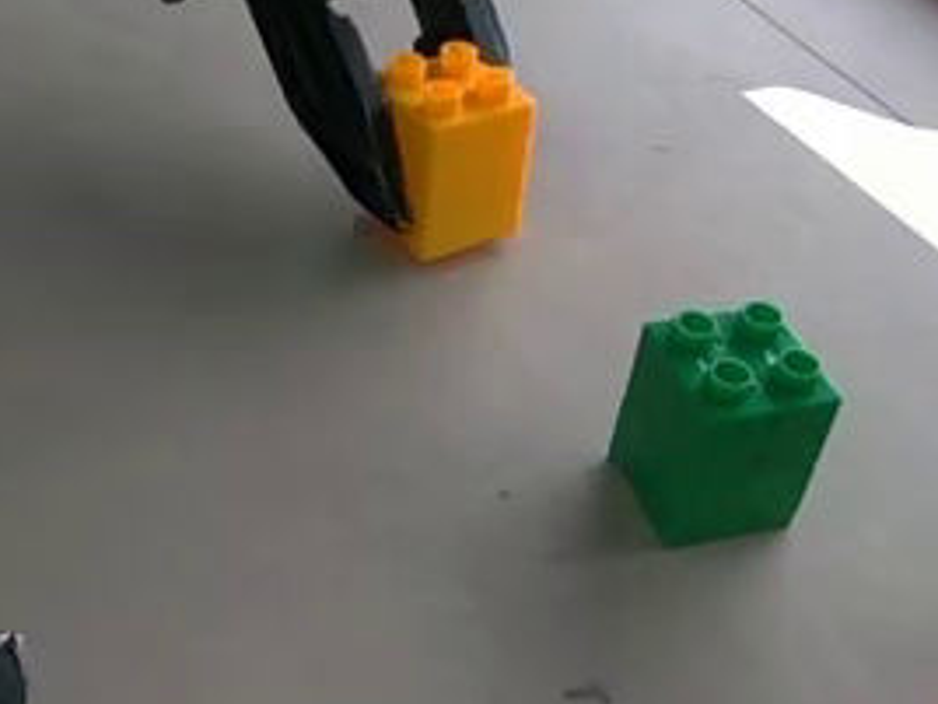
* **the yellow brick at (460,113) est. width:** 32 mm.
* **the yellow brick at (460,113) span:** 50 mm.
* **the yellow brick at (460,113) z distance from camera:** 333 mm.
